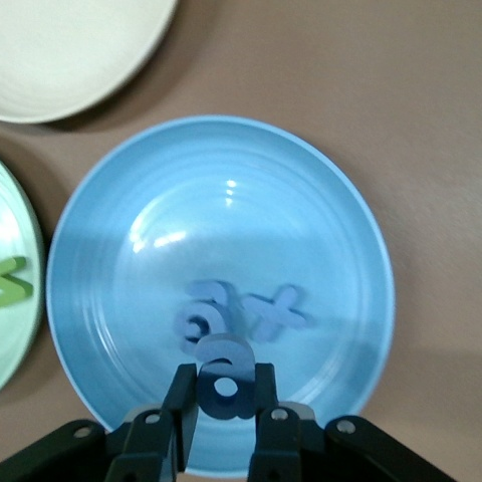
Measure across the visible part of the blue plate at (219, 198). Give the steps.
True size ≈ 19.5 cm
Edges: (48, 275), (390, 266)
Apparent size = √((390 - 48)² + (275 - 266)²) = 342 px
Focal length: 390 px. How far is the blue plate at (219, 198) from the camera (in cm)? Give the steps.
Distance from the camera = focal length × true size / apparent size = 390 × 19.5 / 342 = 22.2 cm
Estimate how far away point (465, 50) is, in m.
0.21
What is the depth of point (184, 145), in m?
0.22
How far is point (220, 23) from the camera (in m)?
0.23
